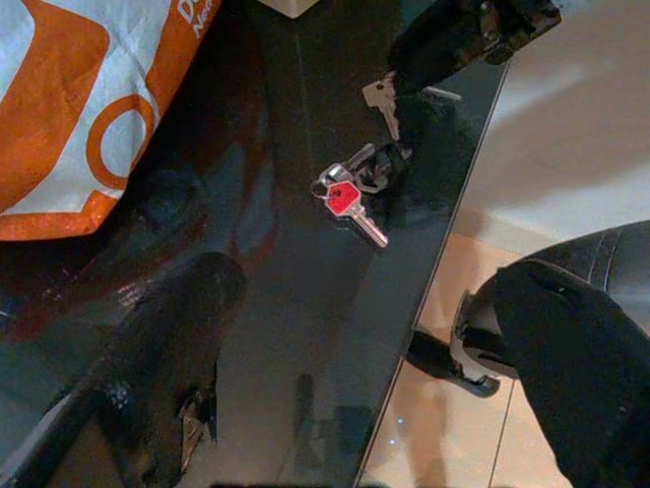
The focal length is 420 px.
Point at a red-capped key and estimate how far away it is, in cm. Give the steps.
Location: (343, 195)
Endpoints: (329, 185), (387, 242)
Span in the image = √((387 − 329)² + (242 − 185)²) = 81 px
Real span ≈ 5.3 cm
Depth = focal length × real span / span in the image = 420 × 5.3 / 81 = 27.5 cm
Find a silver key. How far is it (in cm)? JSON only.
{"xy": [380, 92], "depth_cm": 30.1}
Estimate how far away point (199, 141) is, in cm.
29.4
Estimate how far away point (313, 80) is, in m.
0.313
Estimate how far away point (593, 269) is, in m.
0.323
